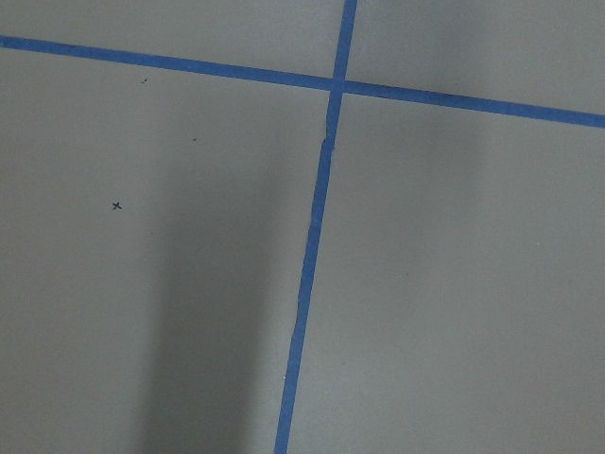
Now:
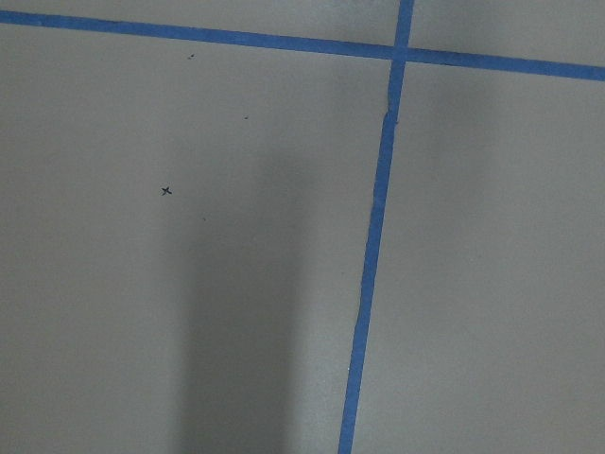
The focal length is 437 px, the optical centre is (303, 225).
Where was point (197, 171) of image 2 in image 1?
[146, 188]
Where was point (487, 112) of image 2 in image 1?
[415, 141]
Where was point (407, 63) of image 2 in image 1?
[344, 94]
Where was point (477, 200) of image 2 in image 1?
[406, 221]
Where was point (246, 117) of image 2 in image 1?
[194, 139]
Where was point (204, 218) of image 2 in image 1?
[152, 233]
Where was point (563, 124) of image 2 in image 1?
[484, 154]
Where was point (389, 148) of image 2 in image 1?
[327, 172]
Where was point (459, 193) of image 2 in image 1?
[390, 215]
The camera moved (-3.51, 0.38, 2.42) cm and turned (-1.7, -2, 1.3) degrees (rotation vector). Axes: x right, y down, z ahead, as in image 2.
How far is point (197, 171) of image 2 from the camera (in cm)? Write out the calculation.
In image 1: (146, 188)
Lens distortion: small
Without the rotation = (146, 188) rotated by (1.7, 2, -1.3) degrees = (162, 179)
Shift in x = 162 − 197 = -35 px
Pixels from centre = 162 − 303 = -141 px
Depth = (focal length × move right − pixels from centre × move ahead) ÷ shift = (437 × (-3.51) − (-141) × 2.42) ÷ (-35) = (-1533.87 − (-341.22)) ÷ (-35) = -1192.65 ÷ (-35) = 34.1 cm
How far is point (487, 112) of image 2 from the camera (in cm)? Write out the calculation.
In image 1: (415, 141)
Lens distortion: small
Without the rotation = (415, 141) rotated by (1.7, 2, -1.3) degrees = (430, 124)
Shift in x = 430 − 487 = -57 px
Pixels from centre = 430 − 303 = 127 px
Depth = (focal length × move right − pixels from centre × move ahead) ÷ shift = (437 × (-3.51) − 127 × 2.42) ÷ (-57) = (-1533.87 − 307.34) ÷ (-57) = -1841.21 ÷ (-57) = 32.3 cm
